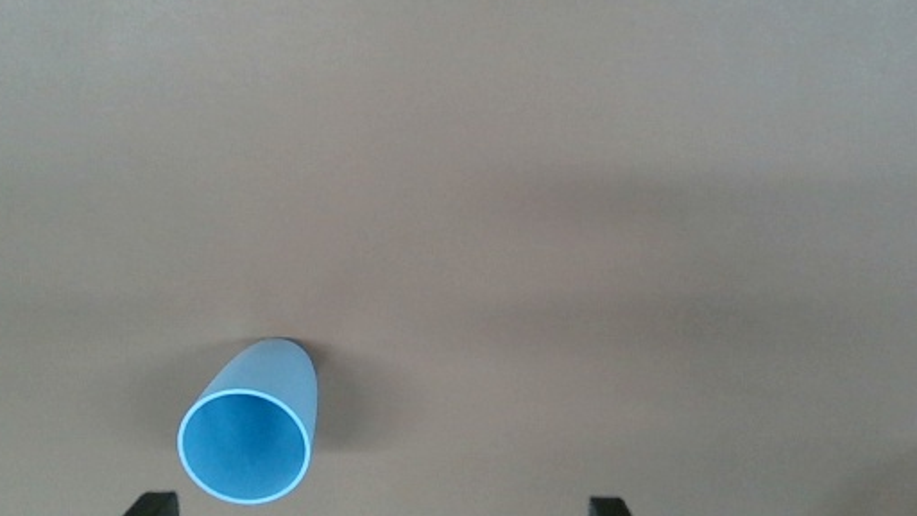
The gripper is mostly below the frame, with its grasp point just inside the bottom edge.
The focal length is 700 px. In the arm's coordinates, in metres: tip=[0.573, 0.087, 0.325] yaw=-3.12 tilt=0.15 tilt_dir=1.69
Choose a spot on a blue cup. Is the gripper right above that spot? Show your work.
Blue cup: pixel (246, 432)
Spot straight below the gripper: (407, 222)
Gap right in the image ≈ -0.114 m
Gap up in the image ≈ -0.138 m
Image right, in the arm's axes = (cos(yaw), sin(yaw)) = (cos(-3.12), sin(-3.12)) = (-1.000, -0.022)
Image up, in the arm's axes = (-sin(yaw), cos(yaw)) = (0.022, -1.000)
Move = gap right * image right + gap up * image up = -0.114 * (-1.000, -0.022) + (-0.138) * (0.022, -1.000) = (0.111, 0.141) m
Goal = tip + move = (0.573, 0.087) + (0.111, 0.141) = (0.684, 0.228) m
Distance to move = sqrt(0.111^2 + 0.141^2) = 0.179 m
Lined up (within 0.02 m)? 0.179 >= 0.02, so no
